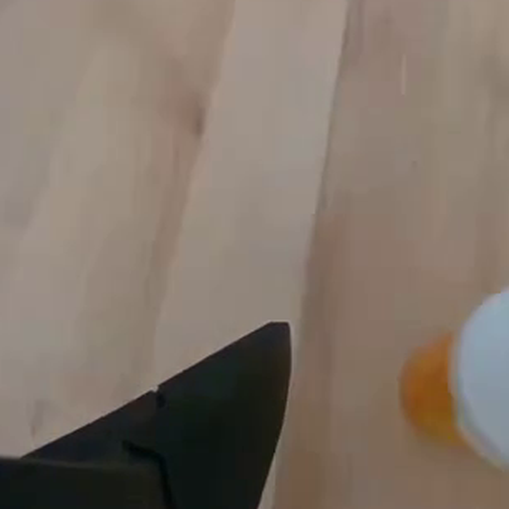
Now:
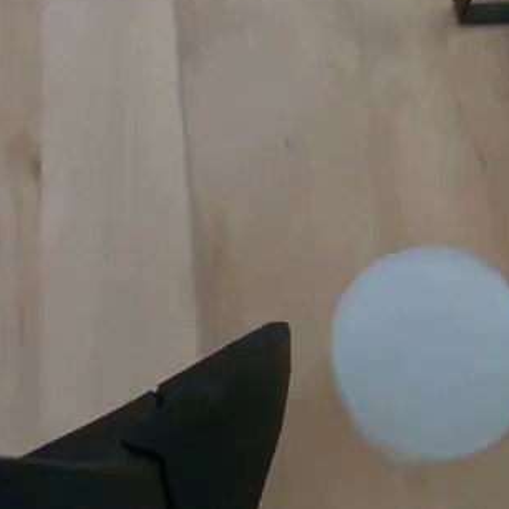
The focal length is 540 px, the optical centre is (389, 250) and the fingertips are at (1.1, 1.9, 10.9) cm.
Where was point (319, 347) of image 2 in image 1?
[406, 362]
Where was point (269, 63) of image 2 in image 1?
[414, 91]
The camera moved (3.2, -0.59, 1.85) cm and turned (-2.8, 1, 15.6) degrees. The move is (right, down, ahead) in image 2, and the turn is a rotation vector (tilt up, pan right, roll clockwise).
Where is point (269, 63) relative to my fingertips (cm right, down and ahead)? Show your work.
In image 1: (414, 91)
Lens distortion: small
With the camera's turn undone = (414, 91) rotated by (2.8, -1, -15.6) degrees = (357, 63)
Parallax in x = 357 - 269 = 88 px
Pixels from centre = 357 - 389 = -32 px
Depth = (focal length * move right - pixels from centre * move ahead) / parallax = (540 * 3.2 - (-32) * 1.85) / 88 = (1728 - (-59.2)) / 88 = 1787.2 / 88 = 20.3 cm
Right of the camera = (x - centre x) * depth / focal length = (269 - 389) * 20.3 / 540 = -4.5 cm
Down from the camera = (y - centre y) * depth / focal length = (63 - 250) * 20.3 / 540 = -7.0 cm
Offset = (right, down, depth) - fingertips = (-4.5, -7.0, 20.3) - (1.1, 1.9, 10.9) = (-5.6, -8.9, 9.4) cm
Would the fingertips close on that exact spot? no
